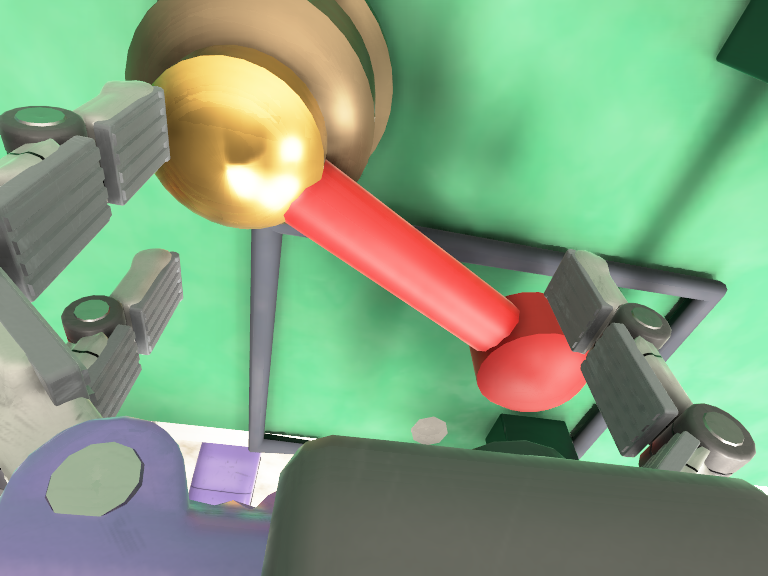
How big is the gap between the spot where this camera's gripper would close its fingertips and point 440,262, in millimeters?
42

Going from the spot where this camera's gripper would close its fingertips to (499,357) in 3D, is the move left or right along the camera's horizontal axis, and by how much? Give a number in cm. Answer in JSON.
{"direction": "right", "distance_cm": 5.4}

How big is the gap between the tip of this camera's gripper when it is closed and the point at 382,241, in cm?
1.9

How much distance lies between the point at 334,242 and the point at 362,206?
0.017 m

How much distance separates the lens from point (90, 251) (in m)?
0.282

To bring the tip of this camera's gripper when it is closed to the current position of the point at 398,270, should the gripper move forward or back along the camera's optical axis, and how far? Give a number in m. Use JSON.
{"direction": "forward", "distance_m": 0.026}

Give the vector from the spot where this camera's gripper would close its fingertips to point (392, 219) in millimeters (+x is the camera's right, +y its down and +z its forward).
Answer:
(6, -11, 23)

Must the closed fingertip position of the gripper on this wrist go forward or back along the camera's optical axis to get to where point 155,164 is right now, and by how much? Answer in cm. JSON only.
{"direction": "back", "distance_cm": 3.0}

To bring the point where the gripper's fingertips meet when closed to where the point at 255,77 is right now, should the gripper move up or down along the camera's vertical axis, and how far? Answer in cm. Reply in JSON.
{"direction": "up", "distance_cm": 4.7}

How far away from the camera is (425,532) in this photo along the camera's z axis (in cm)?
2.2

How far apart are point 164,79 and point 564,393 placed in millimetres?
201

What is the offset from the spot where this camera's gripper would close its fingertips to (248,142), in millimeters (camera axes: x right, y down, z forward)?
(-39, -29, -12)

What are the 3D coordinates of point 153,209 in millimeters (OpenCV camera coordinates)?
(-133, -45, 264)

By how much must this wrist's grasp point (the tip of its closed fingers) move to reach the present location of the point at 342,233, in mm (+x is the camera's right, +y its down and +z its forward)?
(-12, -4, 14)

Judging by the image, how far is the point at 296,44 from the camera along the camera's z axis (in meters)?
0.154

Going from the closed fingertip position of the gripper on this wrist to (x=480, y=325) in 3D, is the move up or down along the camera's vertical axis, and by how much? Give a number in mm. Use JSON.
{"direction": "down", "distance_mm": 32}

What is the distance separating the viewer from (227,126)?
139 mm

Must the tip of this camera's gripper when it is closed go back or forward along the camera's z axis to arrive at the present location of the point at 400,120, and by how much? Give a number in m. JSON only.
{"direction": "forward", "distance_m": 0.080}

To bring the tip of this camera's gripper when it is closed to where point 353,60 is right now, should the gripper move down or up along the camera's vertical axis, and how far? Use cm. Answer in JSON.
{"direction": "up", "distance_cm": 6.5}
